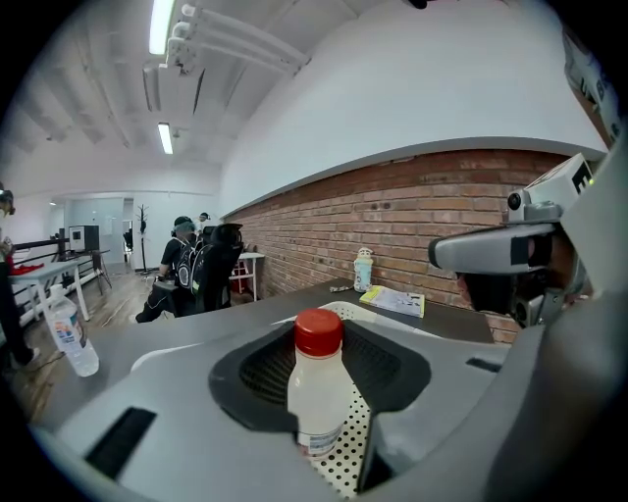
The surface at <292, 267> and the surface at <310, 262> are 26 cm apart.
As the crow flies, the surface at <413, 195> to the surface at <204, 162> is 522 cm.
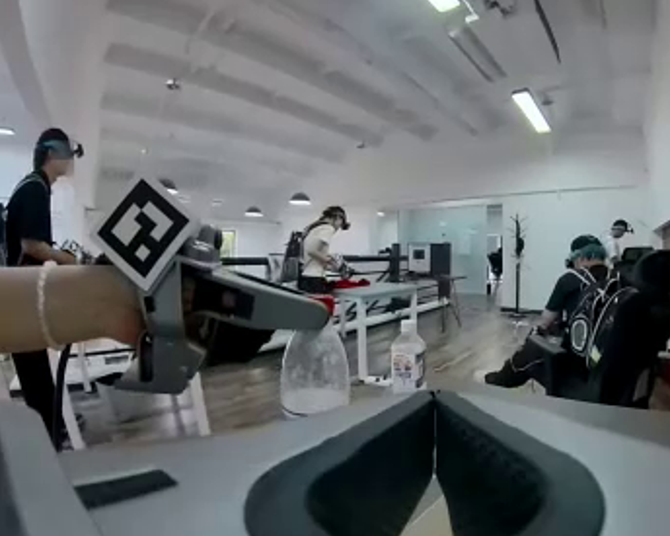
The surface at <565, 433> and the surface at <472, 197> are 500 cm apart.
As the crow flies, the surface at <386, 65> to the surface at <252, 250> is 440 cm.
